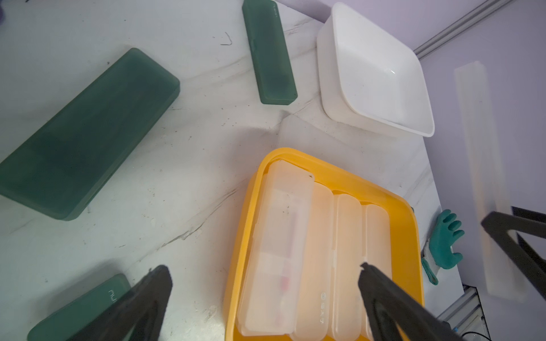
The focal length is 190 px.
[INFO] the point at (250, 318) vs the table @ (191, 178) farther: The table @ (191, 178)
[INFO] the point at (75, 191)/the point at (206, 130) closer to camera: The point at (75, 191)
[INFO] the point at (372, 129) camera depth: 454 millimeters
[INFO] the point at (49, 42) depth: 224 millimeters
